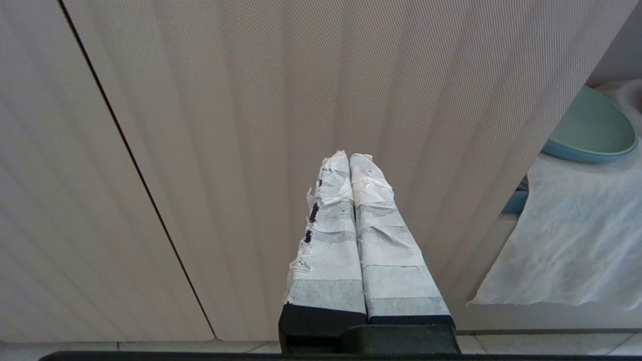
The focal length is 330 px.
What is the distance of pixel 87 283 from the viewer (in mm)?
506

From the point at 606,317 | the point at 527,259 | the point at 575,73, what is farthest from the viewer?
the point at 606,317

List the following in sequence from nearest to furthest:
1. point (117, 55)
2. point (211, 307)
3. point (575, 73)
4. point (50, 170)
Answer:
point (117, 55) → point (575, 73) → point (50, 170) → point (211, 307)

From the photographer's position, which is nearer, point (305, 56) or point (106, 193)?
point (305, 56)

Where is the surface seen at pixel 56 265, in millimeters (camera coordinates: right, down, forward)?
(-384, 118, 469)

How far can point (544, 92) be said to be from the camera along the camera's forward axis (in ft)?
0.952

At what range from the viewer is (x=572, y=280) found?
54.6 centimetres

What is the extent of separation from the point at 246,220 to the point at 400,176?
190mm

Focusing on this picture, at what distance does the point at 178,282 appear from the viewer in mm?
500

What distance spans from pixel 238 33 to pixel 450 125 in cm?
20.5

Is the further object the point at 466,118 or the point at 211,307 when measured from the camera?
the point at 211,307

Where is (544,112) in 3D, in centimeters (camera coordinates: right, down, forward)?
(21.0, -6.8, 30.6)

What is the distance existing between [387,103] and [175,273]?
38.9 centimetres

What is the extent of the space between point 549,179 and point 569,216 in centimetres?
7.0

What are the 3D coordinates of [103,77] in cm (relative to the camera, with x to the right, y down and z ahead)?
(-18.0, -8.8, 26.6)

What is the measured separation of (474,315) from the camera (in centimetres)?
66.4

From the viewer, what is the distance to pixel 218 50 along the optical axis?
0.832 feet

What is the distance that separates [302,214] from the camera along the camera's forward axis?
0.393 metres

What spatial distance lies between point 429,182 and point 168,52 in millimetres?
282

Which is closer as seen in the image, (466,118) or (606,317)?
(466,118)

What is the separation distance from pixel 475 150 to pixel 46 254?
569 millimetres

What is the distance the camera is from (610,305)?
598 millimetres

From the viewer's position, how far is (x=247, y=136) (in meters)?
0.311
